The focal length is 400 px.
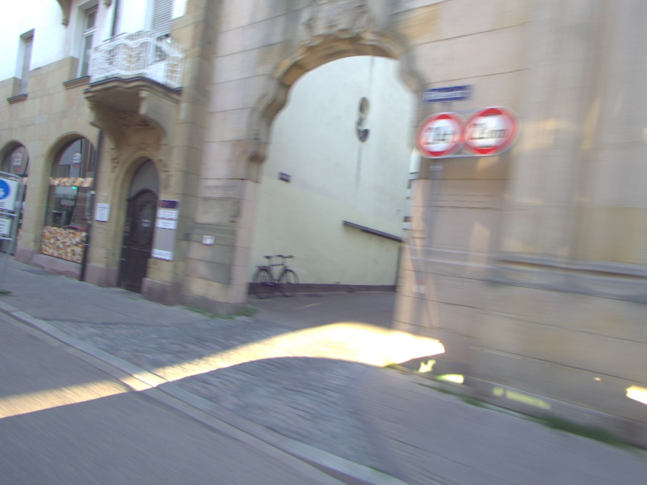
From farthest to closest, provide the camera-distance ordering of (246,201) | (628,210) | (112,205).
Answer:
(112,205) → (246,201) → (628,210)

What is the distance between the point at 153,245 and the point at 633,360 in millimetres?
8015

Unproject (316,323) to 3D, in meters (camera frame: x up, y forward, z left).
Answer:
(-1.53, 7.76, 0.14)

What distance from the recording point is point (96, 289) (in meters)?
9.10

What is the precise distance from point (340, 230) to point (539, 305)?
30.8 ft

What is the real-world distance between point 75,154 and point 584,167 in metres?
13.3

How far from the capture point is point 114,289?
9375mm

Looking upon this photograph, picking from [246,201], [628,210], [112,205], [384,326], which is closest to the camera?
[628,210]

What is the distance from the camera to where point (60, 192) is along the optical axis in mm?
11988

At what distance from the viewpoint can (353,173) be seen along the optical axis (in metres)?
13.8

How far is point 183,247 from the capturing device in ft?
26.5

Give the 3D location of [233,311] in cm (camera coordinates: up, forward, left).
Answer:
(-127, 757, 174)

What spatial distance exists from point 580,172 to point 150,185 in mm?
8532

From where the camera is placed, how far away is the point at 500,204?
5.14 m

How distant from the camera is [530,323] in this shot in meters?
4.28

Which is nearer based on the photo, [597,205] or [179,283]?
[597,205]

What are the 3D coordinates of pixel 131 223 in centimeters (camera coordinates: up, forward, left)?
(43, 931, 454)

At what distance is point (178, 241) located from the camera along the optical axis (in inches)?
313

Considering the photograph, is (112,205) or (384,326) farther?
(112,205)

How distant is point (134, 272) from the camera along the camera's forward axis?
914cm

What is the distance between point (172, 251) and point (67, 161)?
689 centimetres

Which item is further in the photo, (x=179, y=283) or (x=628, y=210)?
(x=179, y=283)

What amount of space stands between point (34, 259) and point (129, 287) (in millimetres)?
4457
